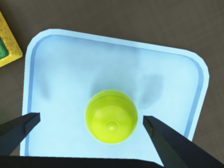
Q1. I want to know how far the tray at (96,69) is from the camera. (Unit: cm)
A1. 13.3 cm.

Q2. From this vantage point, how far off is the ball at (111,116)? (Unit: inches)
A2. 3.8 in.

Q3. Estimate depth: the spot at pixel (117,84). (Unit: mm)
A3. 135 mm.

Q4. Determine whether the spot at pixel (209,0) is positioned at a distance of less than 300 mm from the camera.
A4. Yes.

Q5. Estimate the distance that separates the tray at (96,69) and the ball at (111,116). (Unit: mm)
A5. 52 mm.

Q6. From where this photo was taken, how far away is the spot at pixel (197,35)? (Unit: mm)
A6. 134 mm.

